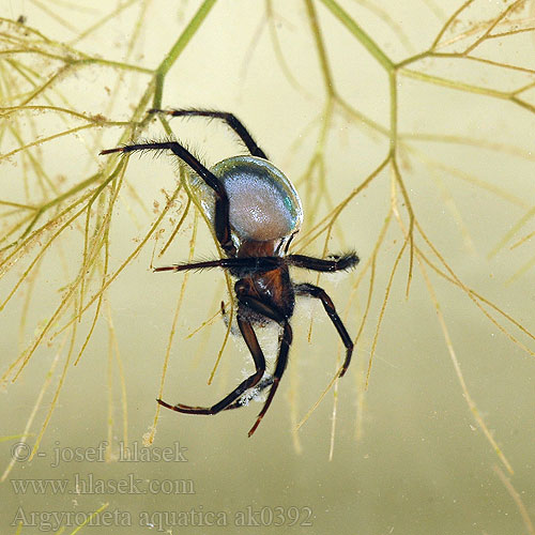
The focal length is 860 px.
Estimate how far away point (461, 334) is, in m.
0.08
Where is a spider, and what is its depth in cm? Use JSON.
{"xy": [255, 254], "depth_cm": 6.3}
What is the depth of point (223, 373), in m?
0.07
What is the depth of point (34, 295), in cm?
7.4
